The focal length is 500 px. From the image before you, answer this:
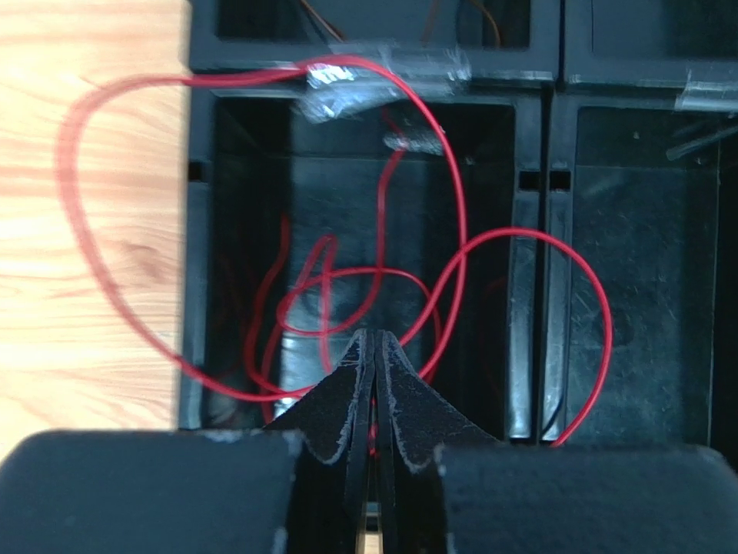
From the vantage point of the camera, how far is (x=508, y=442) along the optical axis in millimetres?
164

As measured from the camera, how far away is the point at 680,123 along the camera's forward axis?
0.580 ft

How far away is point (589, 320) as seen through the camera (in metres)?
0.239

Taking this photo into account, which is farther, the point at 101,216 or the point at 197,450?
the point at 101,216

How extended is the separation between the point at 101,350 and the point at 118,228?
6.1 cm

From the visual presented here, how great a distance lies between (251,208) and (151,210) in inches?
2.74

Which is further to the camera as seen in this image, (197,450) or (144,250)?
(144,250)

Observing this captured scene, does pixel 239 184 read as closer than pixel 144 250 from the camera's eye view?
Yes

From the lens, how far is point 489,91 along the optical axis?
16.2 cm

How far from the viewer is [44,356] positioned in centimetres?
25.0

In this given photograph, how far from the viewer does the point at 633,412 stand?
0.785 ft

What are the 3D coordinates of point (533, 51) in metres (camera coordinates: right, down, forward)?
(0.052, -0.071, 0.156)

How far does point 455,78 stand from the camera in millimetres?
157

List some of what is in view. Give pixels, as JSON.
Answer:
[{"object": "red cable", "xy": [463, 232]}]

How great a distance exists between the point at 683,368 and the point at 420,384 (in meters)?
0.200

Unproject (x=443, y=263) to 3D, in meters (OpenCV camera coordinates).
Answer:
(0.036, -0.006, 0.238)

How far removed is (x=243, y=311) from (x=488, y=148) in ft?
0.385

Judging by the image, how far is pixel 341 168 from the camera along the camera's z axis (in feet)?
0.782
